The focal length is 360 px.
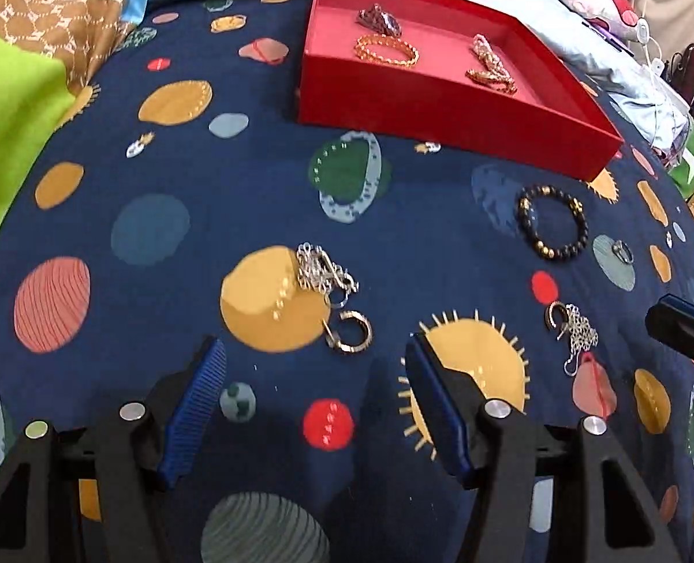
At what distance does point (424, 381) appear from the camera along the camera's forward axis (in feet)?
0.335

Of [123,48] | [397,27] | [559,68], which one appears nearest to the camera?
[123,48]

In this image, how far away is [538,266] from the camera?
0.185 metres

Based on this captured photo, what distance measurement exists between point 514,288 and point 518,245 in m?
0.030

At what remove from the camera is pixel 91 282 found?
5.12 inches

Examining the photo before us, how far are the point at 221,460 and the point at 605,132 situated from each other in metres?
0.295

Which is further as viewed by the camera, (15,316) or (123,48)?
(123,48)

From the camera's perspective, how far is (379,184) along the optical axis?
187 mm

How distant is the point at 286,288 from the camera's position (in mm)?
149

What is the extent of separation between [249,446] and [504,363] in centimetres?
11.6

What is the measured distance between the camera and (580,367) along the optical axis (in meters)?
0.159

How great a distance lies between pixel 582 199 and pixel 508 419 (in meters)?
0.227

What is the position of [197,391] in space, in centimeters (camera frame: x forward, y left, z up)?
(8.9, 4.0, -3.1)

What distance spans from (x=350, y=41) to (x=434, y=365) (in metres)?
0.292

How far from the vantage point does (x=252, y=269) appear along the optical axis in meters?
0.150

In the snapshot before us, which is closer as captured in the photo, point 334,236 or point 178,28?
point 334,236

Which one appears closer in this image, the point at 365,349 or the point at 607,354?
the point at 365,349

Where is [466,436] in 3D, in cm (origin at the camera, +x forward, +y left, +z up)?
(7.3, -2.8, -3.6)

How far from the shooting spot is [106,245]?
0.459 feet

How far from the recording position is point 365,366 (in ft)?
0.463

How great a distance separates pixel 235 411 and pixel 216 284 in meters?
0.054

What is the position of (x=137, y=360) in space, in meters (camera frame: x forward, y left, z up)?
(0.121, 0.082, -0.034)

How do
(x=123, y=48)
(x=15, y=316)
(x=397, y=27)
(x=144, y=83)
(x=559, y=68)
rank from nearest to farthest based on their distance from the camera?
(x=15, y=316) < (x=144, y=83) < (x=123, y=48) < (x=559, y=68) < (x=397, y=27)
